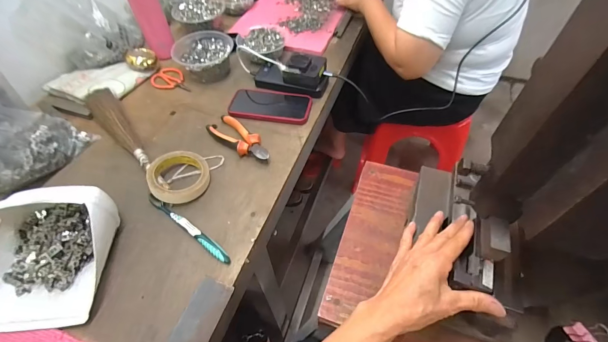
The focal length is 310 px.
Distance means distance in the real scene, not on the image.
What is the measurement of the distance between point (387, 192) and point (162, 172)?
1.308ft

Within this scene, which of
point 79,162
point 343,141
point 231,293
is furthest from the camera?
point 343,141

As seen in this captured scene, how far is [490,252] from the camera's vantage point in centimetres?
31.7

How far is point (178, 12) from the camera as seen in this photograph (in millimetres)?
781

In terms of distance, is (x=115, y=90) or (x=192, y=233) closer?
(x=192, y=233)

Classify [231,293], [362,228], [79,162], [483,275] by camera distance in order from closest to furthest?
[483,275], [231,293], [362,228], [79,162]

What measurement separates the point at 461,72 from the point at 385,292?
0.66 meters

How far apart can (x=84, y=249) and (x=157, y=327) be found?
157 millimetres

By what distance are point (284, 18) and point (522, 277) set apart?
2.580 feet

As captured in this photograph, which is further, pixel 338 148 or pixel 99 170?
pixel 338 148

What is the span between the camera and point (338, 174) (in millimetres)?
1327

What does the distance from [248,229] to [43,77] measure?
588 mm

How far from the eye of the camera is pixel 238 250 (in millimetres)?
464

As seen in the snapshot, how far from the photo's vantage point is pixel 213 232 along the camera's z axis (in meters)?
0.47

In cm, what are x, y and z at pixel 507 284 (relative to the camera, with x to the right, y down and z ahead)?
(23.8, 13.3, 36.1)

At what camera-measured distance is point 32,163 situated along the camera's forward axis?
52.1 cm

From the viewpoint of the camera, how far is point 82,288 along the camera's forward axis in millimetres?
428

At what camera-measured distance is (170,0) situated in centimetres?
85.4

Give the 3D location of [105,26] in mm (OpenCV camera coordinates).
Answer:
(-460, -333, 713)

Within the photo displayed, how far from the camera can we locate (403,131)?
3.382 ft

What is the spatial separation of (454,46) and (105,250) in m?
0.80

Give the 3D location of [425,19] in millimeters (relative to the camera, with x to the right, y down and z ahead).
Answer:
(257, -322, 654)

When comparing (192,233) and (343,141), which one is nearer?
(192,233)
